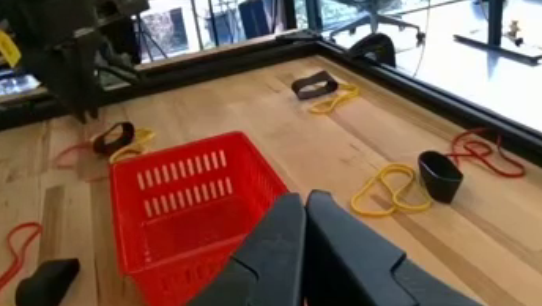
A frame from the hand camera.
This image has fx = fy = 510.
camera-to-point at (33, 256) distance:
0.411 metres
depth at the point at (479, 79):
2.920 metres
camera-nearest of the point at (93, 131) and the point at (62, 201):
the point at (62, 201)
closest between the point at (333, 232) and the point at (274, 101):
the point at (333, 232)
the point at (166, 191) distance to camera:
0.427 metres
